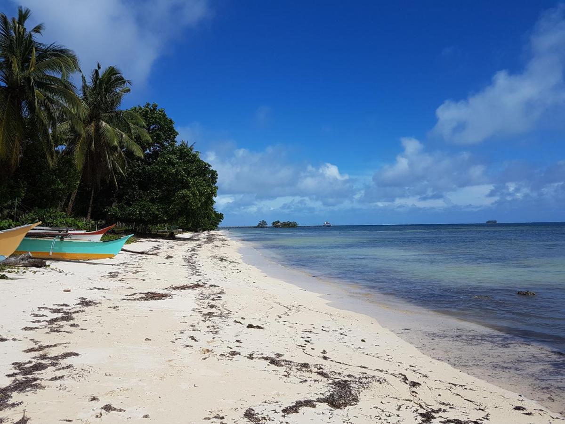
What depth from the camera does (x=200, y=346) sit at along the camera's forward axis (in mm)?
5055

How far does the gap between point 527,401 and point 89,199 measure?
3090cm

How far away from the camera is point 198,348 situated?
4.98 meters

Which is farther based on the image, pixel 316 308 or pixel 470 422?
pixel 316 308

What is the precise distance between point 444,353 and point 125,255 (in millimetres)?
14409

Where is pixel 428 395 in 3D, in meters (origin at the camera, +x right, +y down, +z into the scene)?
(1.82, 2.27, 4.15)

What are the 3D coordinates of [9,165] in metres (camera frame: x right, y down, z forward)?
(-12.83, -2.20, 15.67)

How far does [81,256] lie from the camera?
12.2 meters

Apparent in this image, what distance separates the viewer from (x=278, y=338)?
5840mm

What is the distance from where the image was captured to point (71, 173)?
61.3 feet

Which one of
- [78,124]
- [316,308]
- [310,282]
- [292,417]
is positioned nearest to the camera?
[292,417]

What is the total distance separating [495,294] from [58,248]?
601 inches

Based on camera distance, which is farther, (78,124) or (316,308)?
(78,124)

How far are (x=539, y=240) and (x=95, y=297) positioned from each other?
53.5 m

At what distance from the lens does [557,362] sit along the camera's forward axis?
5.57 m

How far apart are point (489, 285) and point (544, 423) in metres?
11.0

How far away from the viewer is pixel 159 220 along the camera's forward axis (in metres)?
27.2

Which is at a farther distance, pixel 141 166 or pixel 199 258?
pixel 141 166

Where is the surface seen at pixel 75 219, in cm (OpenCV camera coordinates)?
(-1151, 40, 1853)

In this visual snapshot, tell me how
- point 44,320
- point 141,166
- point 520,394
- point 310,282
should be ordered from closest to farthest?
point 520,394, point 44,320, point 310,282, point 141,166

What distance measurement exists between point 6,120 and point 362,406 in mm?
17136

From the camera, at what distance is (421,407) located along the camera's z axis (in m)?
3.81

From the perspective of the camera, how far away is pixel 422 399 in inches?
158
